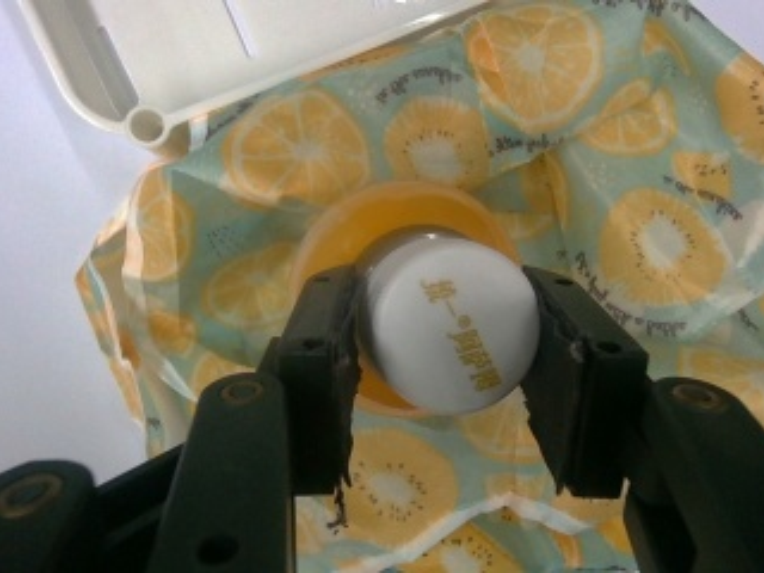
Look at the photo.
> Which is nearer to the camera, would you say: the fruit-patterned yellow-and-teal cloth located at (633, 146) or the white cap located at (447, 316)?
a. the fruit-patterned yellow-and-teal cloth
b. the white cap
b
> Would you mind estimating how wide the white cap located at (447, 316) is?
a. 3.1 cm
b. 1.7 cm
a
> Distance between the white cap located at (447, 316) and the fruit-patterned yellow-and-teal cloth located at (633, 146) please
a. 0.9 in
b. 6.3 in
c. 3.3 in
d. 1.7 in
b
